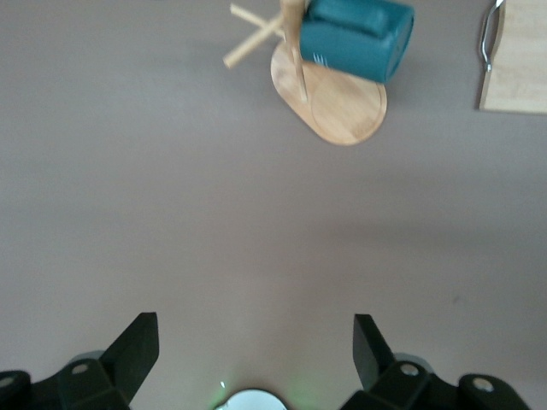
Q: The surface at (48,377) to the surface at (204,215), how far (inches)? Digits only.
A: 21.4
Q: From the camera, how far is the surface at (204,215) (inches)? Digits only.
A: 25.1
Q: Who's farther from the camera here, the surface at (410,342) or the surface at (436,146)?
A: surface at (410,342)
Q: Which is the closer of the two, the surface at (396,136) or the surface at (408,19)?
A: surface at (408,19)
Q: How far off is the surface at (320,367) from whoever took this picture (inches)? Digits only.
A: 27.6
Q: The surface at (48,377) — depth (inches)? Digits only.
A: 29.5
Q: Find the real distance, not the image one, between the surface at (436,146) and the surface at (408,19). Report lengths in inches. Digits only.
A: 12.0
